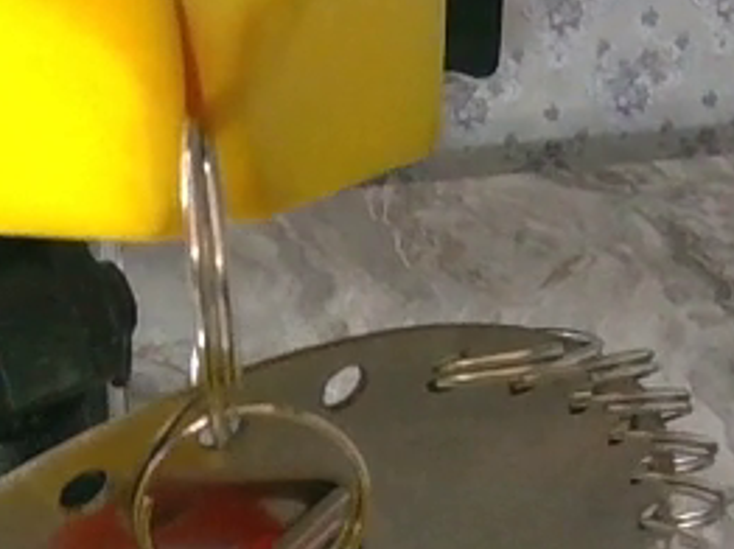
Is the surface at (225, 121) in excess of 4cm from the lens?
Yes.
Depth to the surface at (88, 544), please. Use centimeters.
9.7
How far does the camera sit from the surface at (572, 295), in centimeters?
64.9
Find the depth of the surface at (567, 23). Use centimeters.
77.5
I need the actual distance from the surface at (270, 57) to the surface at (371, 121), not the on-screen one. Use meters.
0.017
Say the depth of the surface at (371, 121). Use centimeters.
9.3
